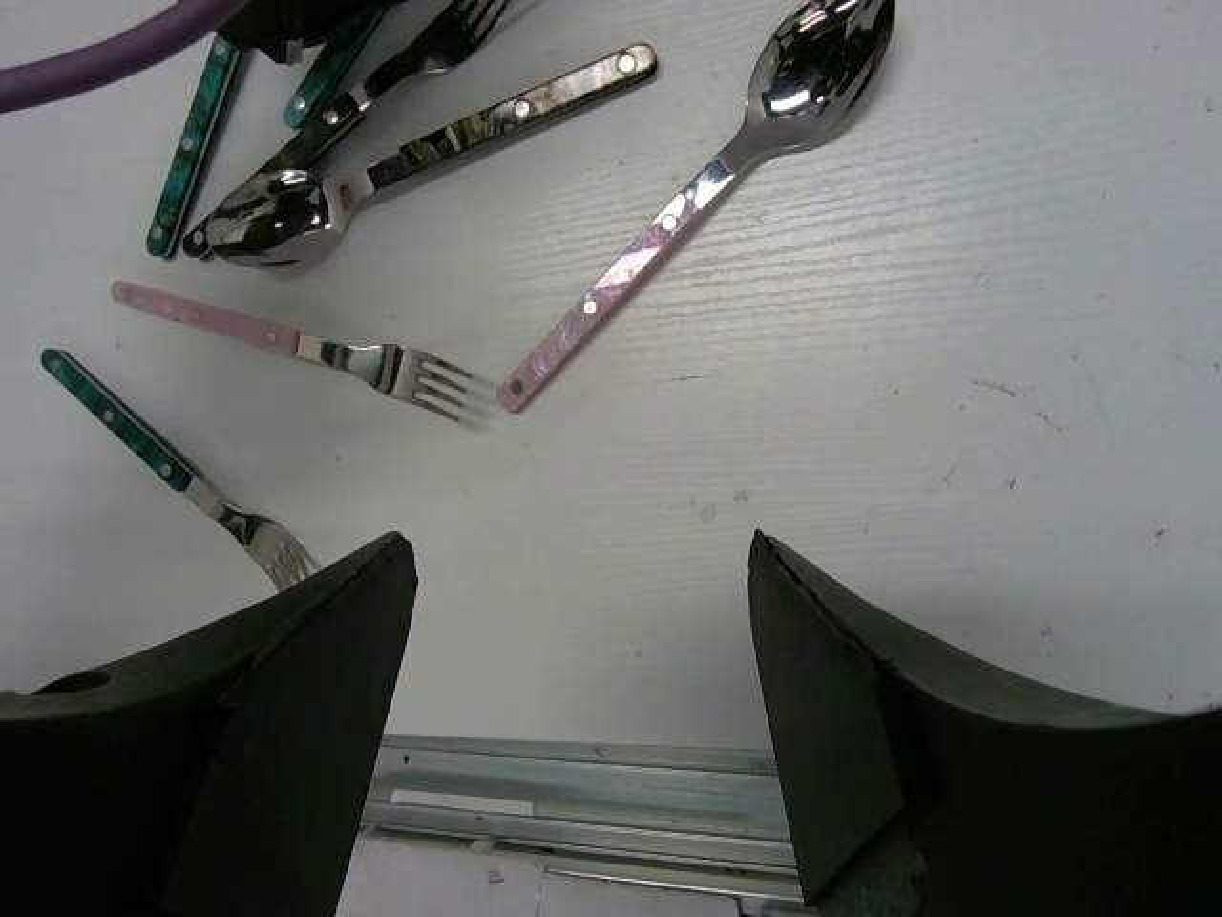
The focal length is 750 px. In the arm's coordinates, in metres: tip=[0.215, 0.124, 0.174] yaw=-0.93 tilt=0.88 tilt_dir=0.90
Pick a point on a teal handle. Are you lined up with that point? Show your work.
Teal handle: at (62, 363)
Where the gripper would land, going straight down: (715, 494)
Offset right in the picture ≈ -0.343 m
Offset up in the picture ≈ 0.060 m
Picture right, in the arm's axes = (cos(yaw), sin(yaw)) = (cos(-0.93), sin(-0.93)) = (0.598, -0.802)
Picture up, in the arm's axes = (-sin(yaw), cos(yaw)) = (0.802, 0.598)
Move = offset right × picture right + offset up × picture up = -0.343 × (0.598, -0.802) + 0.060 × (0.802, 0.598) = (-0.157, 0.311) m
Goal = tip + move = (0.215, 0.124) + (-0.157, 0.311) = (0.058, 0.435) m
Distance to move = √((-0.157)² + 0.311²) = 0.348 m
Lined up (within 0.02 m)? 0.348 ≥ 0.02, so no
